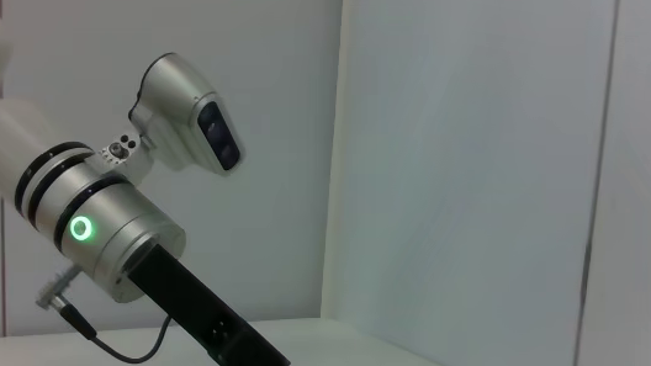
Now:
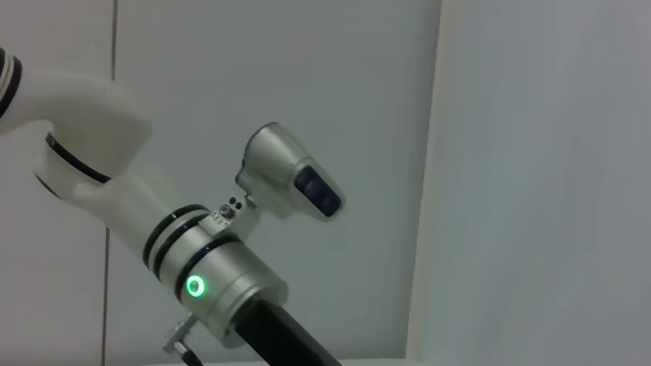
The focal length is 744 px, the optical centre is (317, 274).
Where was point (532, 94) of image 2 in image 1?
[434, 50]
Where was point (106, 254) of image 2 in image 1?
[2, 220]
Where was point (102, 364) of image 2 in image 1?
[3, 334]
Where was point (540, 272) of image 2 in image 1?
[445, 229]
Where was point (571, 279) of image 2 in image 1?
[474, 234]
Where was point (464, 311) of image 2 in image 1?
[375, 269]
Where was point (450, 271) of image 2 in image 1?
[361, 230]
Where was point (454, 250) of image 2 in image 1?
[364, 209]
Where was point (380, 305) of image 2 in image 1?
[294, 265]
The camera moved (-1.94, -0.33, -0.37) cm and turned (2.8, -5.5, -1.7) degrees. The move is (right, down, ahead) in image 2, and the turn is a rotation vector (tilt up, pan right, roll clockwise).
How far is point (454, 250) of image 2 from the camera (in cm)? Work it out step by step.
Same point in image 1: (364, 209)
Lens distortion: small
Corrected for the turn = (364, 209) rotated by (-2.8, 5.5, 1.7) degrees = (438, 248)
Shift in x = 438 - 454 = -16 px
Pixels from centre = 438 - 317 = 121 px
Depth = (focal length × move right - pixels from centre × move ahead) / shift = (744 × (-1.94) - 121 × (-0.37)) / (-16) = (-1443.36 - (-44.77)) / (-16) = -1398.59 / (-16) = 87.4 cm
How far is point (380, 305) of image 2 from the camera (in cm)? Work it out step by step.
Same point in image 1: (294, 265)
Lens distortion: small
Corrected for the turn = (294, 265) rotated by (-2.8, 5.5, 1.7) degrees = (365, 302)
Shift in x = 365 - 380 = -15 px
Pixels from centre = 365 - 317 = 48 px
Depth = (focal length × move right - pixels from centre × move ahead) / shift = (744 × (-1.94) - 48 × (-0.37)) / (-15) = (-1443.36 - (-17.76)) / (-15) = -1425.6 / (-15) = 95.0 cm
